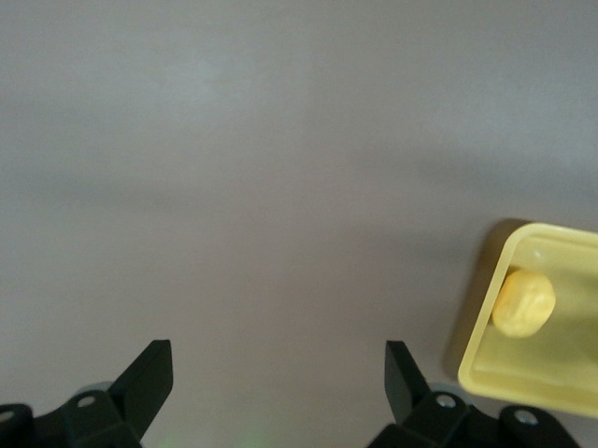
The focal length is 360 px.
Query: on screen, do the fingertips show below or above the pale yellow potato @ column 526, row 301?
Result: below
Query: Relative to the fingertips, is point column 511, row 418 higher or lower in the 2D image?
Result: lower
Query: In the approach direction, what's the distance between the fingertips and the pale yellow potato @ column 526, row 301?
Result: 27.7 centimetres
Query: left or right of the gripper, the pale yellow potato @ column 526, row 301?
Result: right
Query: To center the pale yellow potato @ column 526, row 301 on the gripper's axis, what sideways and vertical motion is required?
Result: right 28.8 centimetres; down 5.3 centimetres
